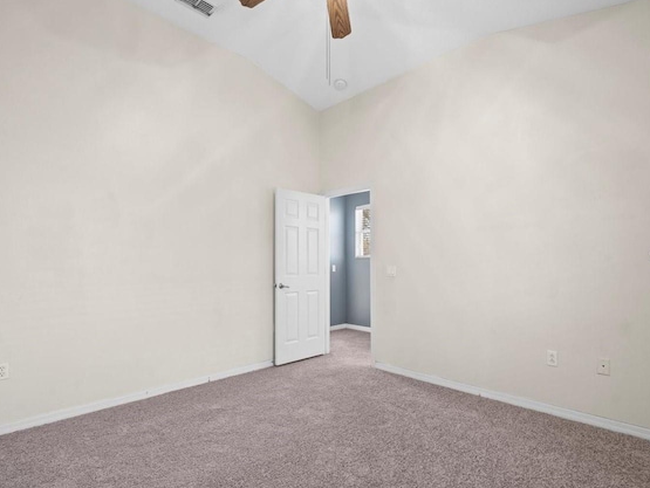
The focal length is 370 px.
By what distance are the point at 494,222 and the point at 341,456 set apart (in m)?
2.26

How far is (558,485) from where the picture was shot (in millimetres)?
1866

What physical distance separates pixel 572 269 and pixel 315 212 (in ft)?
9.22

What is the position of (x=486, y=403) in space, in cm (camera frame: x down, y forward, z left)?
(134, 301, -136)

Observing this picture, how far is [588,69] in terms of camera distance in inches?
106

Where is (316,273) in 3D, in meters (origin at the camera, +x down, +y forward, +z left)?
(0.37, 4.60, 0.10)

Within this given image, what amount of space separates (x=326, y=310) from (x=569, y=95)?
3299 mm

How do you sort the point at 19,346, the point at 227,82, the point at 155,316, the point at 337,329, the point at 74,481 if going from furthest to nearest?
the point at 337,329
the point at 227,82
the point at 155,316
the point at 19,346
the point at 74,481

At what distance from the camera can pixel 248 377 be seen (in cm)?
377

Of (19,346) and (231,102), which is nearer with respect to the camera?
(19,346)

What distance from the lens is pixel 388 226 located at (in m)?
4.03

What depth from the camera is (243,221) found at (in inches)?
158

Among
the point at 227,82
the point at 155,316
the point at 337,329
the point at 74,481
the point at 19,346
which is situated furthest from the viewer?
the point at 337,329

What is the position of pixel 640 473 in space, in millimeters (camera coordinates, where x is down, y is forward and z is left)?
(1279, 1972, -1754)

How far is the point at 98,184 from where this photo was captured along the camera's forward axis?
3049mm

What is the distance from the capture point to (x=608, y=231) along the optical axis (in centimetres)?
258

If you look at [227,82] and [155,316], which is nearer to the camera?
[155,316]

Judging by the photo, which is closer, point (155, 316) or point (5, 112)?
point (5, 112)

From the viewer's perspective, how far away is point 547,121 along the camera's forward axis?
289 centimetres

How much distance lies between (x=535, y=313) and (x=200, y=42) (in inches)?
157

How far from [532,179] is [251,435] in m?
2.90

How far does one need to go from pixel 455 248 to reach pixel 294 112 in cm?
258

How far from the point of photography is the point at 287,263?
4297mm
